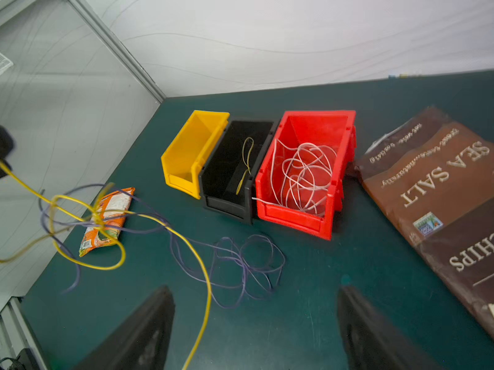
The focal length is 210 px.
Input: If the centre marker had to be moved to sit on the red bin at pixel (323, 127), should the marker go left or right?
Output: right
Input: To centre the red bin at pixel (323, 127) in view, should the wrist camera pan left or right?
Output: right
